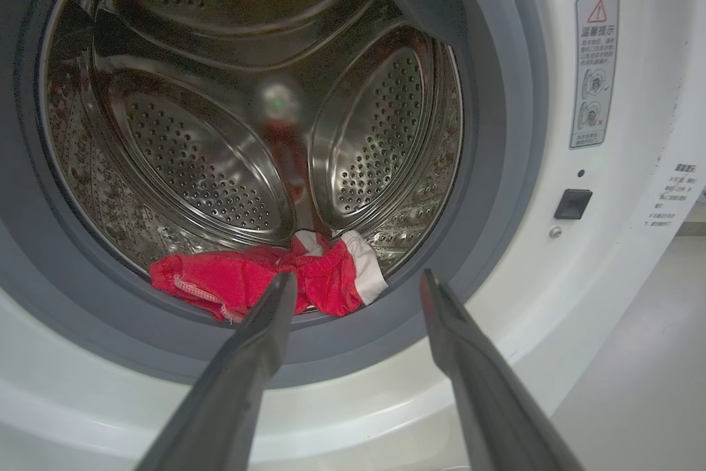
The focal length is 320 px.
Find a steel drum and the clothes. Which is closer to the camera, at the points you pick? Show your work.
Steel drum: at (212, 157), depth ~ 49.5 cm
Clothes: at (232, 284), depth ~ 27.7 cm
Comparison: 27.7 < 49.5
Closer to the camera: clothes
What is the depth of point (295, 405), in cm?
27.7
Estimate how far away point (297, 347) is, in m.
0.270
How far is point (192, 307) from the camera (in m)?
0.274
